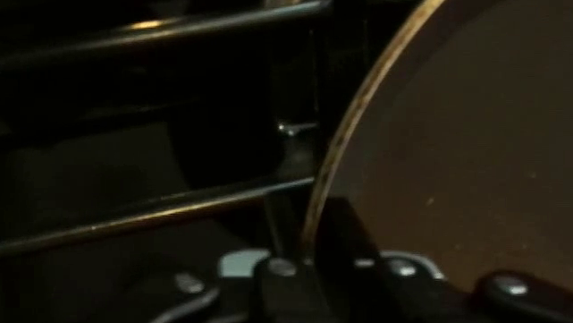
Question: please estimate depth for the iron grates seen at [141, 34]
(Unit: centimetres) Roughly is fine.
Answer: 17

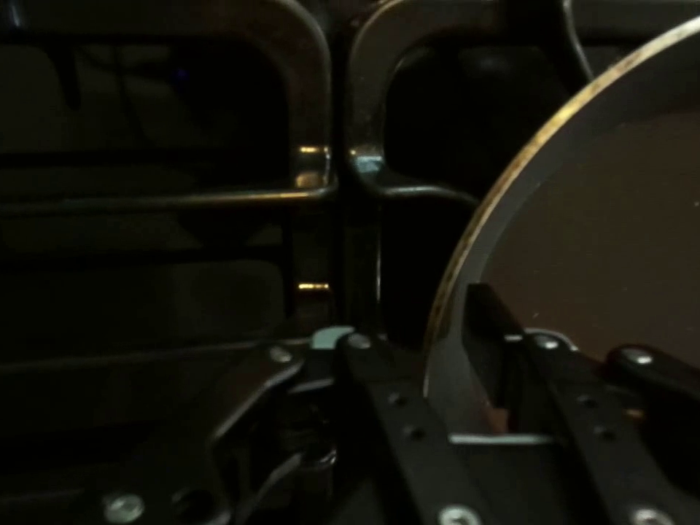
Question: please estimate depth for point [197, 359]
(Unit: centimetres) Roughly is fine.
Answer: 17

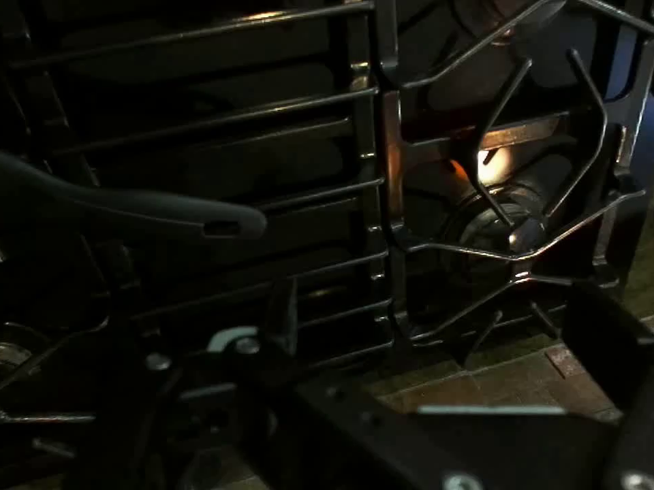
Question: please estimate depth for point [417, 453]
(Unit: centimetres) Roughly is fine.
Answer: 7

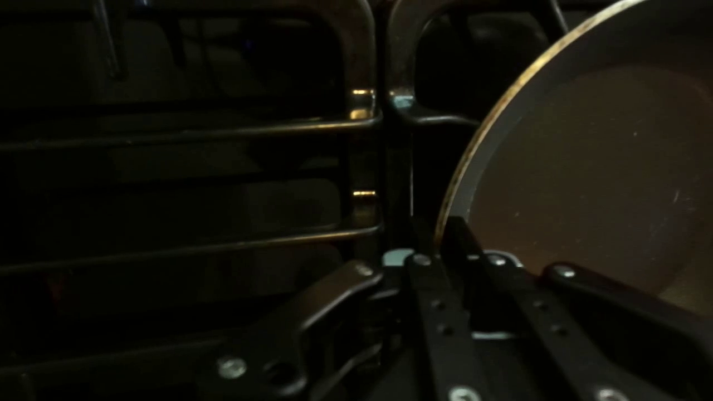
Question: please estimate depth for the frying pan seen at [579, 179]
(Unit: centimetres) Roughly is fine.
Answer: 19

